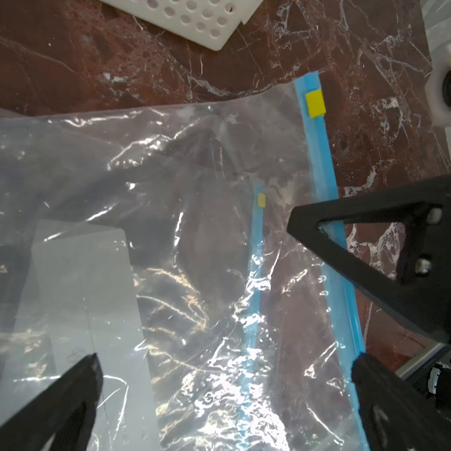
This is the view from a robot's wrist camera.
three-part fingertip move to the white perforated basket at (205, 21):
left by 2.2 centimeters, up by 14.3 centimeters and forward by 24.5 centimeters
